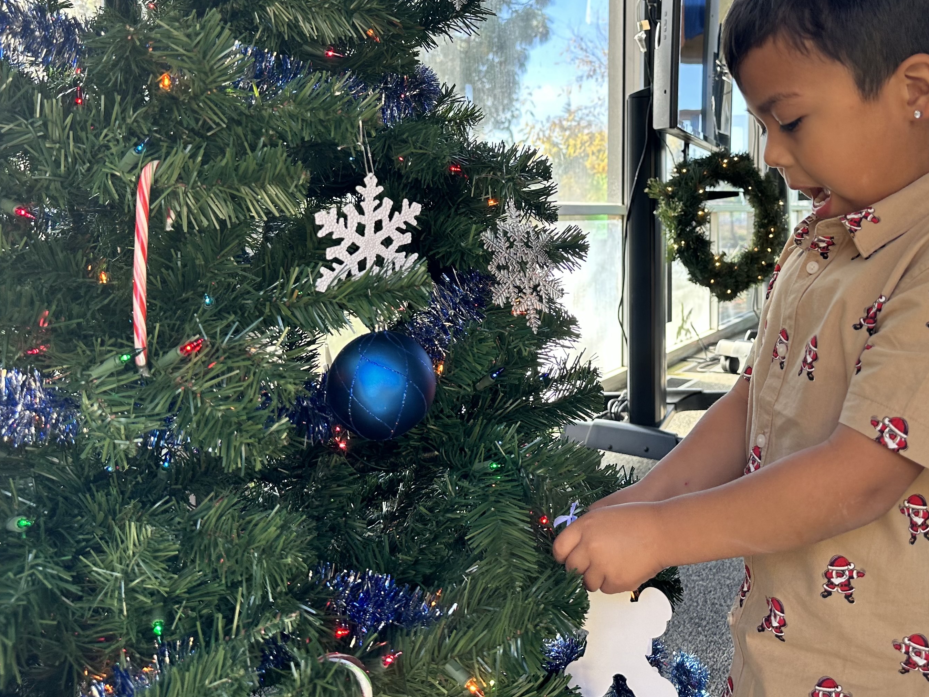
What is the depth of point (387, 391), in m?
0.646
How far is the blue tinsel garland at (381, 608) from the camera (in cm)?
63.7
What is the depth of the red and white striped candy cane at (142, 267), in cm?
51.4
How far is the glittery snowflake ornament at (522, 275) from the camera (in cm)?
91.7
